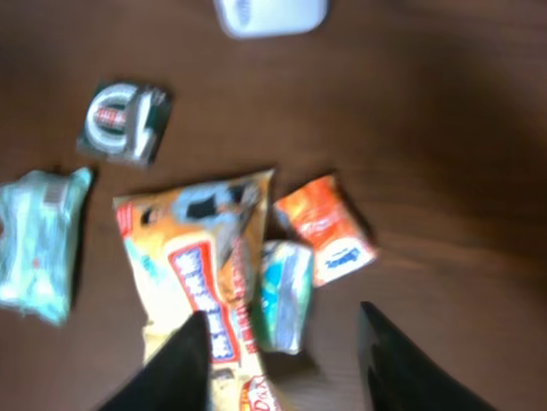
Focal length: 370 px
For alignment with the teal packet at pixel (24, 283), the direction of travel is left.
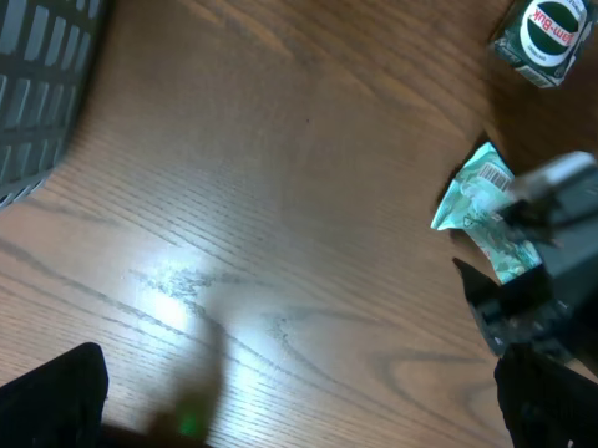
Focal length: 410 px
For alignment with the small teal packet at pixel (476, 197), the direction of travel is right.
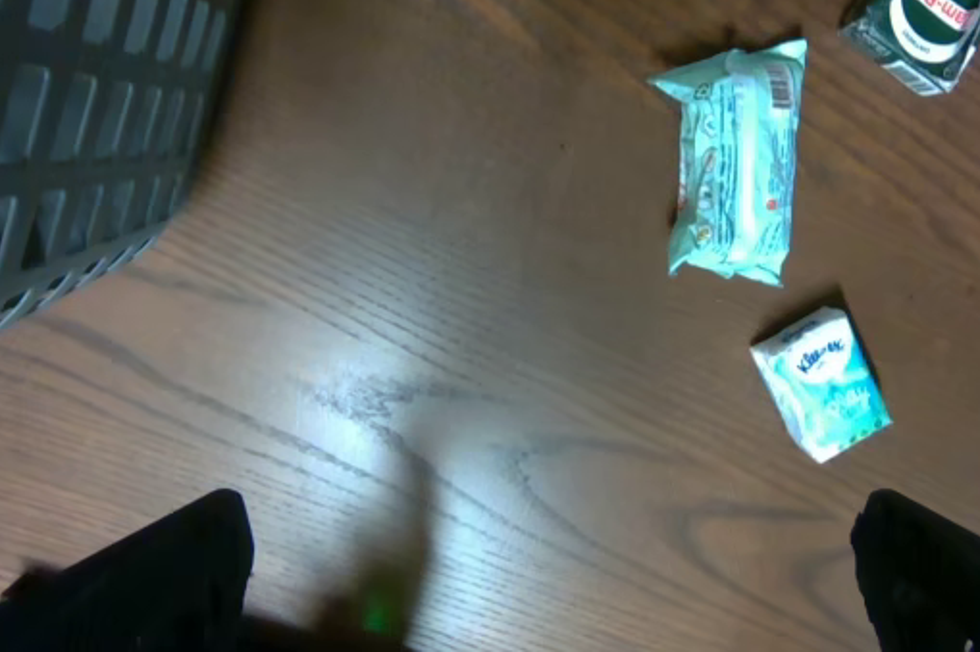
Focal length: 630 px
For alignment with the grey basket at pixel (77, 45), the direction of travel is left.
